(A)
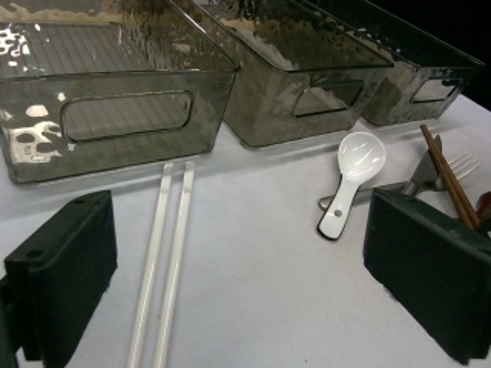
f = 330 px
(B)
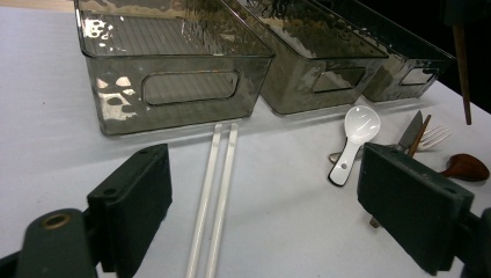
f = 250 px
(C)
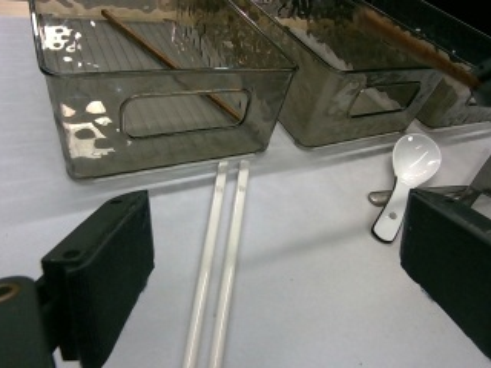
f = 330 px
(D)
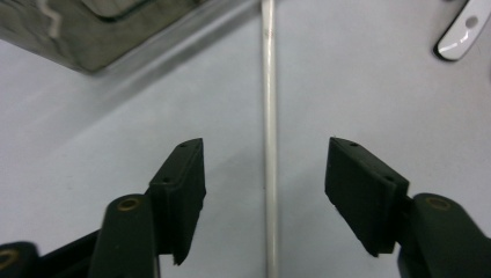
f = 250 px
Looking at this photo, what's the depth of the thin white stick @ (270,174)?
148mm.

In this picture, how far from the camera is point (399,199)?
68mm.

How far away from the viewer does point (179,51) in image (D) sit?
149mm.

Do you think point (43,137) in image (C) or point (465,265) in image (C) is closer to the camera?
Point (465,265) in image (C).

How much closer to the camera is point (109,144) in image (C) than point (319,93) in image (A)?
105mm.

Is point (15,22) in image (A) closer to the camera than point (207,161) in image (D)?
No.

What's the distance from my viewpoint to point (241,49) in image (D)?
150mm.

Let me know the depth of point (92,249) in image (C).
63mm.

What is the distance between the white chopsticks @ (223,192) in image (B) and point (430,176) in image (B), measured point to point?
153mm.

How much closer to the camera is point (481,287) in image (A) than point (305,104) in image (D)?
82mm.

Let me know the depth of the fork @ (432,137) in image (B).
355mm.

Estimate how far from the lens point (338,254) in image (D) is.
147mm.

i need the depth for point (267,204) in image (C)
238mm.

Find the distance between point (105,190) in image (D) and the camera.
147mm.

